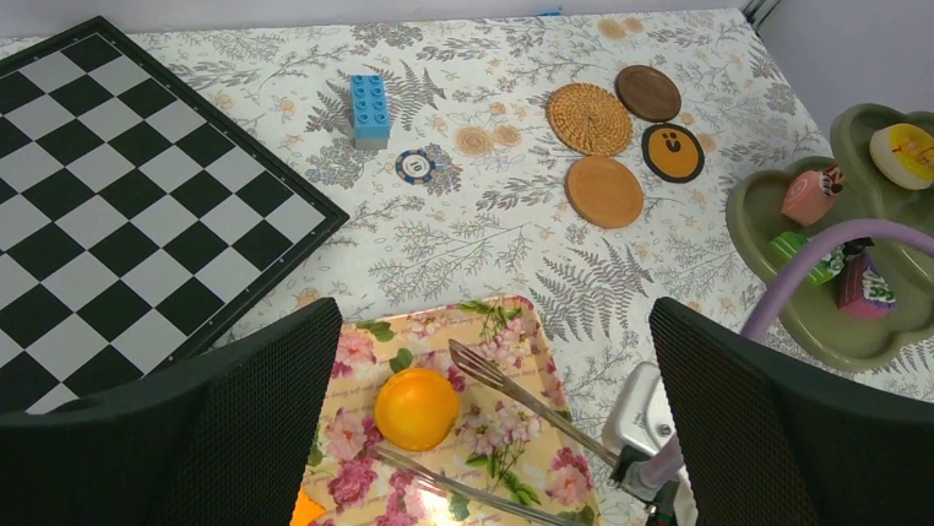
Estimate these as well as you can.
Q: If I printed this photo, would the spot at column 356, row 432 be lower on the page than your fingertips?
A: Yes
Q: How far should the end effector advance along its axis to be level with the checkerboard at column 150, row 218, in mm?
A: 203 millimeters
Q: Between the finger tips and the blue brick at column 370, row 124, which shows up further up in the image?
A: The blue brick at column 370, row 124
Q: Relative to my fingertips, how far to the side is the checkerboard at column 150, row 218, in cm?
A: Left by 28.7 centimeters
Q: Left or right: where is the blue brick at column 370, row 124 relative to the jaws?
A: Left
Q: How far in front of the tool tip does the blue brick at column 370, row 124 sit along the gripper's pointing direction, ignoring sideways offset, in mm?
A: 322 millimeters
